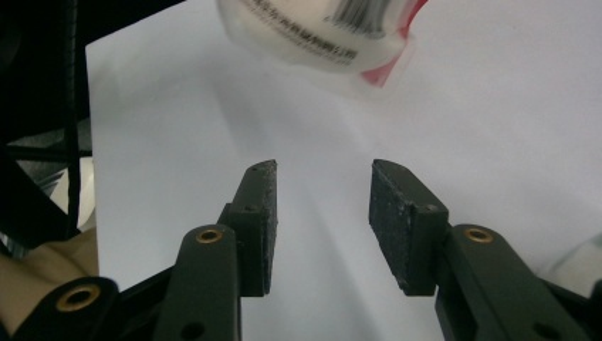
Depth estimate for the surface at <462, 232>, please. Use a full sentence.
The depth of the surface at <462, 232> is 70 mm.
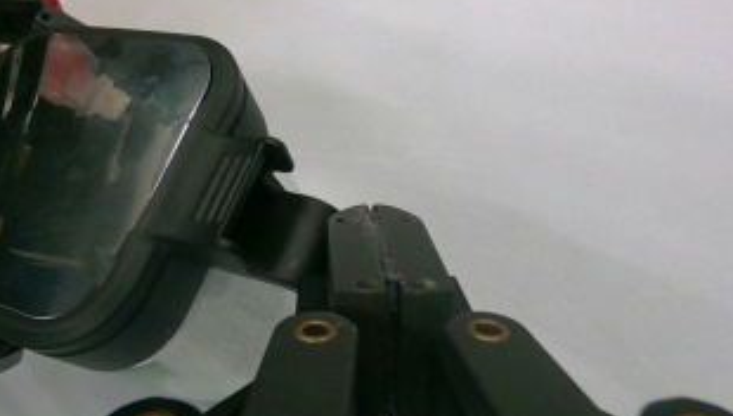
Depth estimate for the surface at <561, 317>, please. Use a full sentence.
The depth of the surface at <561, 317> is 152 mm.
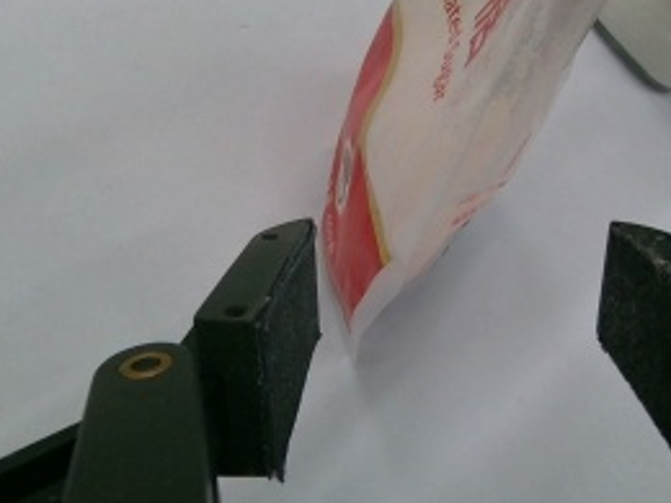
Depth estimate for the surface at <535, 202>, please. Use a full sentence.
The depth of the surface at <535, 202> is 216 mm.
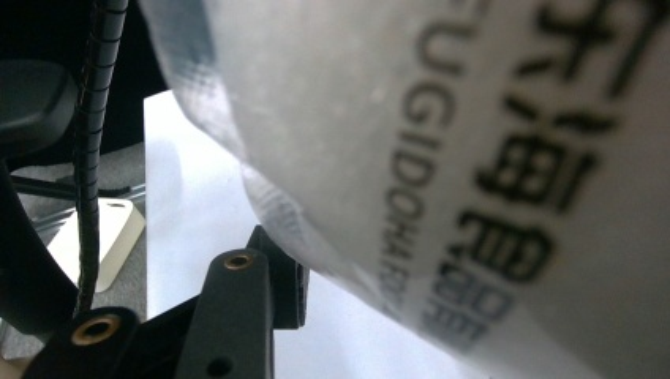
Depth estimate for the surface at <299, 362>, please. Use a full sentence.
The depth of the surface at <299, 362> is 168 mm.
